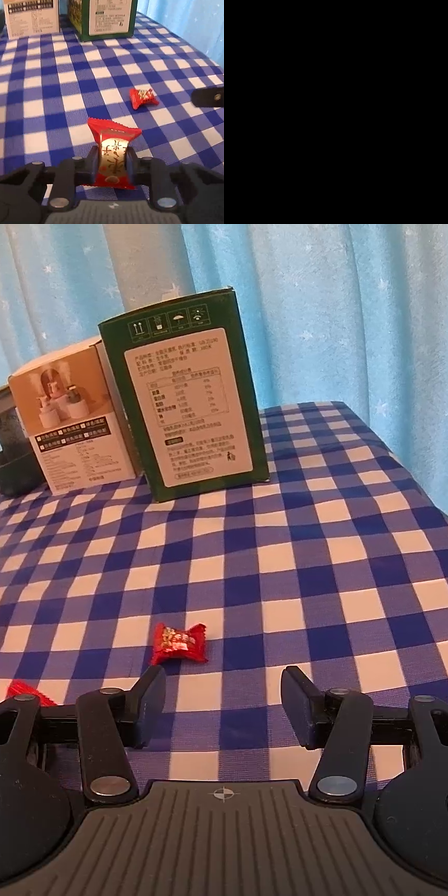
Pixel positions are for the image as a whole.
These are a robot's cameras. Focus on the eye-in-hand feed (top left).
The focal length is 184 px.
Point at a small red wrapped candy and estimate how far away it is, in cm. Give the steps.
Pixel: (142, 97)
Endpoints: (130, 100), (154, 94)
Apparent size = sqrt((154 - 130)**2 + (100 - 94)**2) = 25 px
Real size ~ 3.6 cm
Depth = focal length * real size / apparent size = 184 * 3.6 / 25 = 26.5 cm
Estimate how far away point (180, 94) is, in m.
0.28
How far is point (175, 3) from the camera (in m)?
0.65
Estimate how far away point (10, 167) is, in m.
0.17
